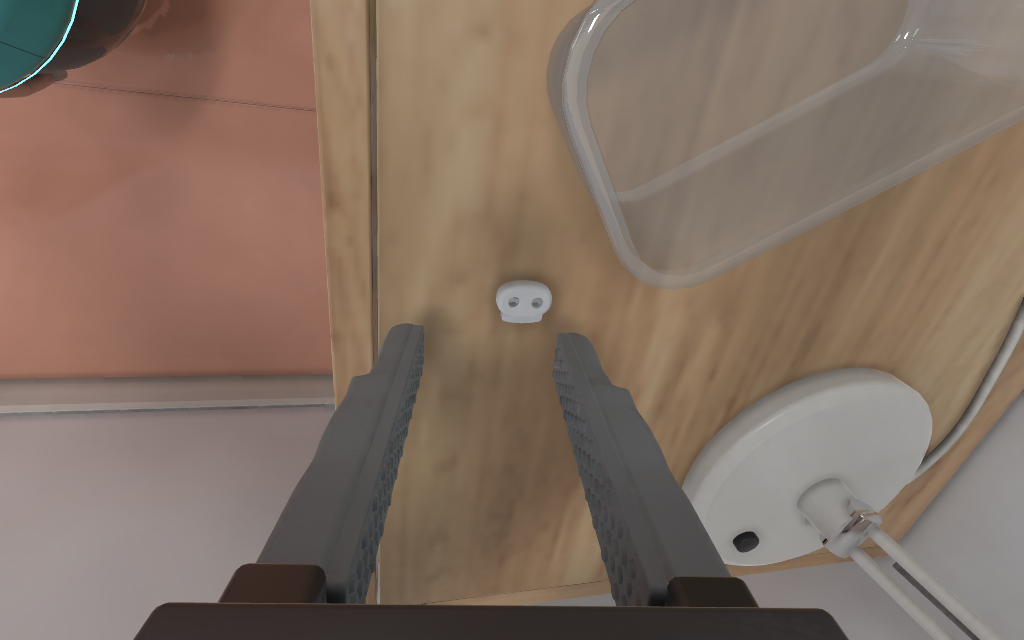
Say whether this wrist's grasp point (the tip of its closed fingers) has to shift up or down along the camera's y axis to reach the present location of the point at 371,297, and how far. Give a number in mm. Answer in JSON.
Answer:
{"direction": "up", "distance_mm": 20}

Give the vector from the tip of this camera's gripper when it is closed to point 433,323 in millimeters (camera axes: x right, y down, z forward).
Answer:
(-27, -9, 47)

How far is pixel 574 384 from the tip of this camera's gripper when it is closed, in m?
0.042

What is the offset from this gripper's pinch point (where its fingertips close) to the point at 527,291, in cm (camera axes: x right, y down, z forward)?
(1.4, -2.3, 3.9)

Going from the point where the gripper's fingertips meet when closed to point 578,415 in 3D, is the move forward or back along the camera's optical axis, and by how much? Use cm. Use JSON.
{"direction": "back", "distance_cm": 4.0}

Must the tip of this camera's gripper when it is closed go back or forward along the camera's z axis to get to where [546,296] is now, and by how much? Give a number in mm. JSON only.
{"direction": "forward", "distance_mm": 42}

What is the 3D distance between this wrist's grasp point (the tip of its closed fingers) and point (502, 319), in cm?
4.8

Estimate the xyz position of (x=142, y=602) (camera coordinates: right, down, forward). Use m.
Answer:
(-0.520, 0.398, 0.683)

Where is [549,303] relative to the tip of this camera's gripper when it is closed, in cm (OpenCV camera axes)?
(2.4, -1.8, 4.5)

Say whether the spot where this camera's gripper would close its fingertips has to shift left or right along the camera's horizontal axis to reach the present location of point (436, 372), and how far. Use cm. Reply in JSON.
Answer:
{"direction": "left", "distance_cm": 2.8}

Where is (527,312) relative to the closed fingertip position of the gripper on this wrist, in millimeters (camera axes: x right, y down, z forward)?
(14, -14, 45)

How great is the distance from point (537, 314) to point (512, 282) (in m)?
0.018

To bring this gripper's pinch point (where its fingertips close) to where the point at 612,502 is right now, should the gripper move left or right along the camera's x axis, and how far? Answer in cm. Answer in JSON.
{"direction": "right", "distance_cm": 2.7}

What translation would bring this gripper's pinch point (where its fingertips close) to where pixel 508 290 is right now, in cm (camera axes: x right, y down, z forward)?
(0.6, -2.3, 3.8)

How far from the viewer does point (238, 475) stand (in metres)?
0.888

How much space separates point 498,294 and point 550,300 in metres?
0.023

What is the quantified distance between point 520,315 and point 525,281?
0.015m

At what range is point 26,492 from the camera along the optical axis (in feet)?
2.639

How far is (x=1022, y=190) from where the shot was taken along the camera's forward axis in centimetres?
24.4

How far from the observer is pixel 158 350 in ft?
3.401
